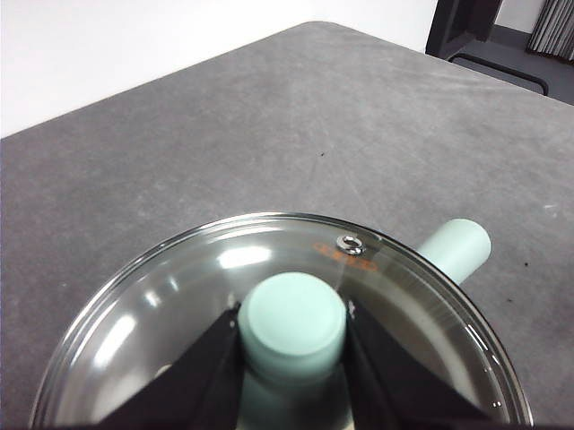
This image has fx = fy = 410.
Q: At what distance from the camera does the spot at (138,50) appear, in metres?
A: 0.563 metres
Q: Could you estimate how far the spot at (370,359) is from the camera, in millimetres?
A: 85 millimetres
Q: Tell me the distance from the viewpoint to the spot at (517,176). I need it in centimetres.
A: 48.8 centimetres
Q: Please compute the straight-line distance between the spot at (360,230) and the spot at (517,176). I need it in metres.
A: 0.378 metres
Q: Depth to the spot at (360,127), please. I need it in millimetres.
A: 547 millimetres
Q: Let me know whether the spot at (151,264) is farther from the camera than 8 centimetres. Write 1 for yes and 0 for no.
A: 1
